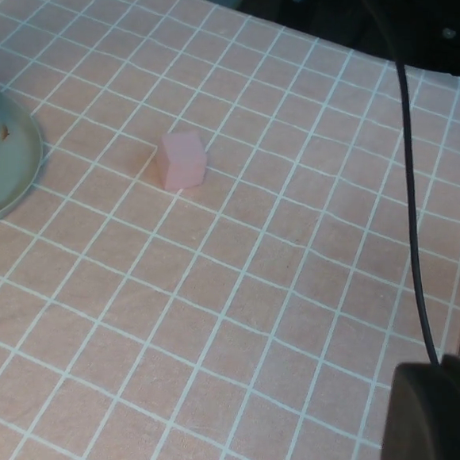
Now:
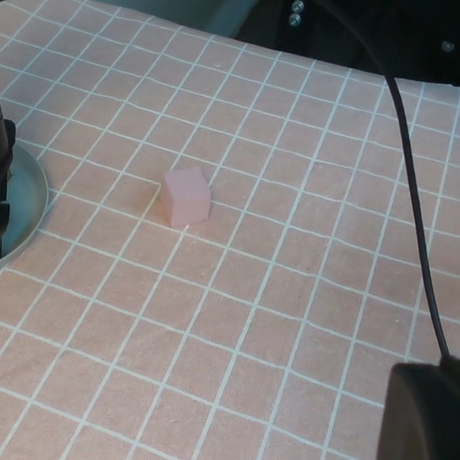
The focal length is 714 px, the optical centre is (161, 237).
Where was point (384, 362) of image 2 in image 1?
[366, 337]
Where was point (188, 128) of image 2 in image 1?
[188, 93]
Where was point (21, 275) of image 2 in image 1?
[11, 227]
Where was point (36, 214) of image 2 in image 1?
[30, 167]
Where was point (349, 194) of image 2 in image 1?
[343, 170]
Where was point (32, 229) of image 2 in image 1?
[27, 183]
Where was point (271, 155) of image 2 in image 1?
[269, 125]
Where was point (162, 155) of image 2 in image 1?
[160, 118]
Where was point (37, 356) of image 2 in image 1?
[23, 307]
